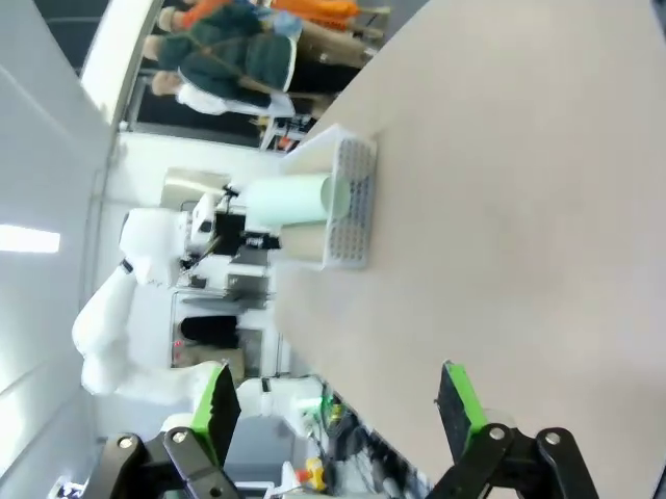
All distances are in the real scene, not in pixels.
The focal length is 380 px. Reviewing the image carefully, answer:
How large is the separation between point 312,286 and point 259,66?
1.557 m

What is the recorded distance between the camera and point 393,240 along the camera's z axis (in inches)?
18.76

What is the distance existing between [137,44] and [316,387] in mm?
4207

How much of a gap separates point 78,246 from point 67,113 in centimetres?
127.1

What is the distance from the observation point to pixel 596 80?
19.7cm

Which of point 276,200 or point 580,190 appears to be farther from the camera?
point 276,200

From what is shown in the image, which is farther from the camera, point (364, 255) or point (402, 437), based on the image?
point (364, 255)

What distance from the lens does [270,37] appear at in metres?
1.848

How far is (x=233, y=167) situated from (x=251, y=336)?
6.183ft

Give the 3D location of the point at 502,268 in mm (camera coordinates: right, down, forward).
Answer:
(137, 5, 289)

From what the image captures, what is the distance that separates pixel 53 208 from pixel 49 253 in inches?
14.06

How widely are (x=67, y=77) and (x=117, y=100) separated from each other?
1.170 meters

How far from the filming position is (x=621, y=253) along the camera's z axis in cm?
18.3

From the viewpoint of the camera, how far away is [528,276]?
0.855 feet

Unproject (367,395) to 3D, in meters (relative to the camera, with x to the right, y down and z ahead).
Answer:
(0.047, 0.187, 0.506)

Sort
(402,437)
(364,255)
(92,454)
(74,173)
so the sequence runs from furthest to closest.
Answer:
1. (92,454)
2. (74,173)
3. (364,255)
4. (402,437)

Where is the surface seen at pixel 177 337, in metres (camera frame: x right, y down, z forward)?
(-1.682, 0.805, 3.756)

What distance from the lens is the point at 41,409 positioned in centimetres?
214.7

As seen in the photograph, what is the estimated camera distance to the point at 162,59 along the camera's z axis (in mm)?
1693

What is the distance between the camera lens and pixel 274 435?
12.778 feet

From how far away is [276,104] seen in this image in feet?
7.335

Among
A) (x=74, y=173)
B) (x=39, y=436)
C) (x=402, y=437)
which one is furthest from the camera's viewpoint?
(x=74, y=173)

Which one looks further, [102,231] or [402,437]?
[102,231]
